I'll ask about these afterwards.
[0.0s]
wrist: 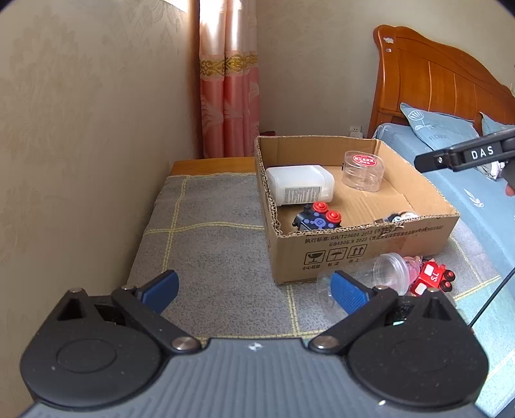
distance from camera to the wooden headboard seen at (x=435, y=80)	39 inches
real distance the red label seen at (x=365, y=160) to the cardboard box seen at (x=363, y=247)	8 inches
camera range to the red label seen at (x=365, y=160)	15 inches
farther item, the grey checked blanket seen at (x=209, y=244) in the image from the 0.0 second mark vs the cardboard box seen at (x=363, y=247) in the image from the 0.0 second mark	The grey checked blanket
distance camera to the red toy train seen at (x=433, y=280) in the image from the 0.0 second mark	9 inches
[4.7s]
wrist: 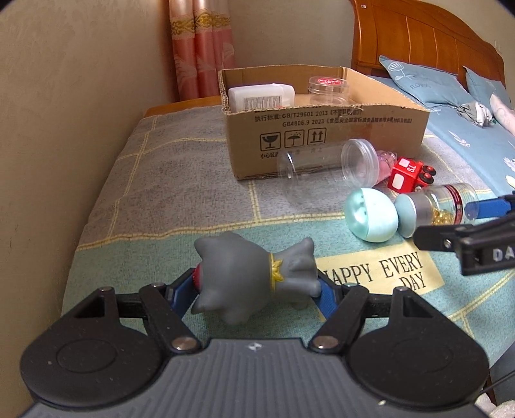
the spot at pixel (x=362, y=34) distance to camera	36 inches
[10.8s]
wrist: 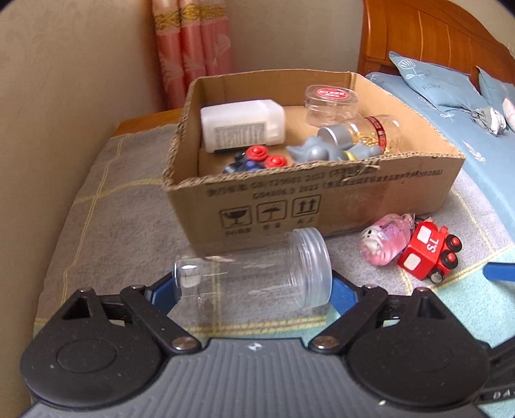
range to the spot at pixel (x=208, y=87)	12 inches
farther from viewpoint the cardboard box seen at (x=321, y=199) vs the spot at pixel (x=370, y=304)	The cardboard box seen at (x=321, y=199)
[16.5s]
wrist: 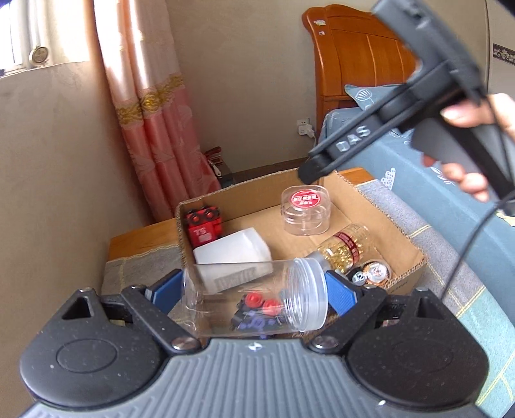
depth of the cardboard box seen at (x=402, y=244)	10 inches
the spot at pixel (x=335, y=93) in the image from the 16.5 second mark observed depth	44 inches
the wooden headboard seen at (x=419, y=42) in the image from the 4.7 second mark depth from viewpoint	36 inches
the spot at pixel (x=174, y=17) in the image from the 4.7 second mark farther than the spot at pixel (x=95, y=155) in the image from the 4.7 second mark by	9 inches
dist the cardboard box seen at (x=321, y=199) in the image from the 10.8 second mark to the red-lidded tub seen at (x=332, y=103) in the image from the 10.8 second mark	7 inches
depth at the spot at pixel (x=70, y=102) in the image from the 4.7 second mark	8 inches
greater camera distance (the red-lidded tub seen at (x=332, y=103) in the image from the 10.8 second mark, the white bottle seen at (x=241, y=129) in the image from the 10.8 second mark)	The red-lidded tub
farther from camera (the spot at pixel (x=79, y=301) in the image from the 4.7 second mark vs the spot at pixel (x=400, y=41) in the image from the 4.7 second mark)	The spot at pixel (x=400, y=41) in the image from the 4.7 second mark
